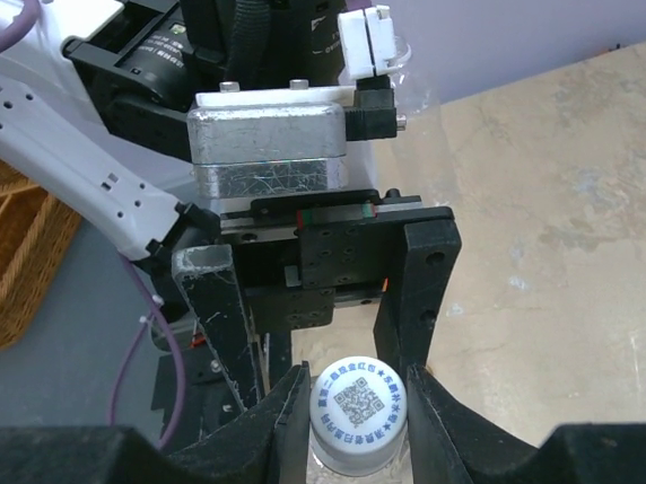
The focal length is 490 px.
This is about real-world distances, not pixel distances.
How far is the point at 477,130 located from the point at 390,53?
548 millimetres

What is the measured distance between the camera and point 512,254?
1.662 ft

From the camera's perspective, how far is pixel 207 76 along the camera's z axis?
0.809 feet

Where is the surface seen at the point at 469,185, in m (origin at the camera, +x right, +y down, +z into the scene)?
(0.179, -0.069, 0.588)

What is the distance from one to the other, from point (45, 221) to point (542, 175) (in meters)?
0.699

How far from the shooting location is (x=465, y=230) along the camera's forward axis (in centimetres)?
54.8

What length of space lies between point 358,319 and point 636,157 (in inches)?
14.30

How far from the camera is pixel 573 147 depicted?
0.565 metres

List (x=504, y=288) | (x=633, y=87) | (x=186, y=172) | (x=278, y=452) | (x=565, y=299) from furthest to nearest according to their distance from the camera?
(x=186, y=172), (x=633, y=87), (x=504, y=288), (x=565, y=299), (x=278, y=452)

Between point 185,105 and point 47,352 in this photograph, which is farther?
point 47,352

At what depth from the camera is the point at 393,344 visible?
0.717 ft

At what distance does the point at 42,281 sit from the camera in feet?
2.425

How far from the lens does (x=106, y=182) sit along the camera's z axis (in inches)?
17.91

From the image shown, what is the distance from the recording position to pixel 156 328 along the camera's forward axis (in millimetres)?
609

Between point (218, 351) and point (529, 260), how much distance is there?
392 millimetres

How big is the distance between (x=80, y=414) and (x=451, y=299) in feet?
1.444

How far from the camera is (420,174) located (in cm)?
57.1

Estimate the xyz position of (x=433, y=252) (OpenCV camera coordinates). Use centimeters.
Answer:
(4.2, 0.4, 18.5)

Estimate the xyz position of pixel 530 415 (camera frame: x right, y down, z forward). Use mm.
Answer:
(179, 150, 403)

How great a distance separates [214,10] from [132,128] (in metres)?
0.099

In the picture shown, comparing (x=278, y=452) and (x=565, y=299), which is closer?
(x=278, y=452)

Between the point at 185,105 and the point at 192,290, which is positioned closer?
the point at 192,290

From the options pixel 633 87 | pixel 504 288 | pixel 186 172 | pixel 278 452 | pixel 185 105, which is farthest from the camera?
pixel 186 172
